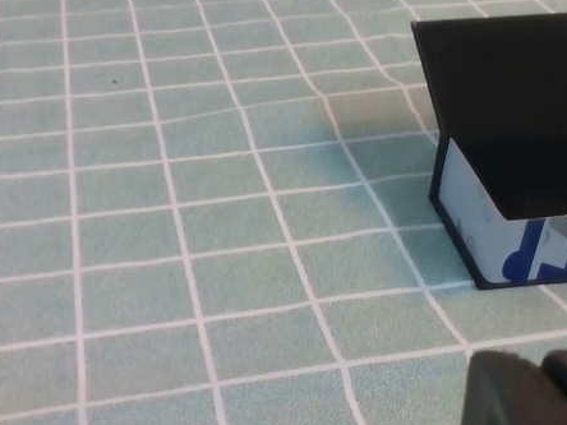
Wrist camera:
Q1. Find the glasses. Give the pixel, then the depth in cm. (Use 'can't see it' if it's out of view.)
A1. can't see it

